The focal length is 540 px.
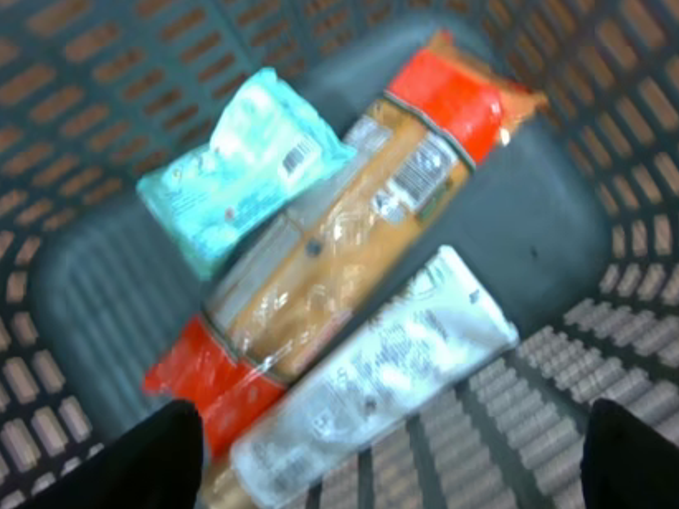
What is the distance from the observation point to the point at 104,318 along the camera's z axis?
1.251ft

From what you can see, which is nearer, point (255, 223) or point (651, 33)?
point (651, 33)

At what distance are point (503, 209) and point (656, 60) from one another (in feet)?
0.493

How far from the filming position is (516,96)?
0.329 meters

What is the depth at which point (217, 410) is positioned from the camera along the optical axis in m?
0.328

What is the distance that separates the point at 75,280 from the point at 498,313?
288 millimetres

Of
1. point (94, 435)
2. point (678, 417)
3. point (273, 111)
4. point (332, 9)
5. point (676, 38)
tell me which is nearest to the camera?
point (678, 417)

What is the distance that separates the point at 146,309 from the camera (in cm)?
38.0

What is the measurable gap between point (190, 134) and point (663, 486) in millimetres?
340

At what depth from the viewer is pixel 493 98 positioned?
0.325 meters

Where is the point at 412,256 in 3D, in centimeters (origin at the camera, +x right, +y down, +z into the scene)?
(5.0, 0.1, 36.6)

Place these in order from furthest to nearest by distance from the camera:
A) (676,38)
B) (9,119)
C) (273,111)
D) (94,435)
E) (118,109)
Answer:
(94,435) → (273,111) → (118,109) → (9,119) → (676,38)

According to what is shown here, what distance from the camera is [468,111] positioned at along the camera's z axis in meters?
0.324

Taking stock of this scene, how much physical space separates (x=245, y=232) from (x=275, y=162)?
1.90 inches

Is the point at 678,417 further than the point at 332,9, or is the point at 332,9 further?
the point at 332,9

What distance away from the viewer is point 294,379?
13.20 inches

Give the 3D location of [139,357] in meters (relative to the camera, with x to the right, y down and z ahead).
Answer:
(-0.135, 0.070, 0.379)

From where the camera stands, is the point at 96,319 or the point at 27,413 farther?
the point at 96,319

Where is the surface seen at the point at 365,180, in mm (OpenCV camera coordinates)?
(17, -45, 330)

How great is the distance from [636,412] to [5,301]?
358 millimetres

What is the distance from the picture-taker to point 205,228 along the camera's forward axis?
35.1 centimetres

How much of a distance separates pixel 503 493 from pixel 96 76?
0.261 m

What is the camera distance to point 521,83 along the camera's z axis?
34.3 cm
